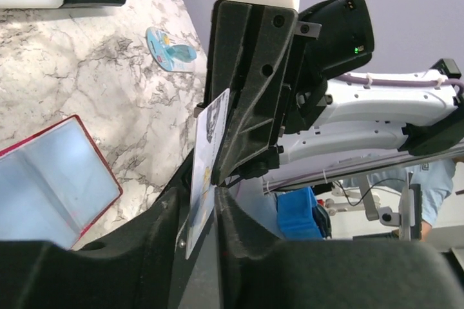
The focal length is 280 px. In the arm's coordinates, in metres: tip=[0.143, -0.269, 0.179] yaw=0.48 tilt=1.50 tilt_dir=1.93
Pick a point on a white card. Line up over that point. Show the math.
White card: at (200, 208)
Where the gripper would land: (196, 192)
Gap right in the image ≈ 0.006 m
Gap up in the image ≈ -0.006 m
Image right, in the arm's axes = (cos(yaw), sin(yaw)) = (cos(0.48), sin(0.48)) = (0.887, 0.462)
Image up, in the arm's axes = (-sin(yaw), cos(yaw)) = (-0.462, 0.887)
Move = gap right × image right + gap up × image up = 0.006 × (0.887, 0.462) + (-0.006) × (-0.462, 0.887) = (0.008, -0.003) m
New position = tip + move = (0.143, -0.269) + (0.008, -0.003) = (0.151, -0.272) m
Distance to move = √(0.008² + (-0.003)²) = 0.009 m
Already lined up (within 0.02 m)? 0.009 < 0.02, so yes
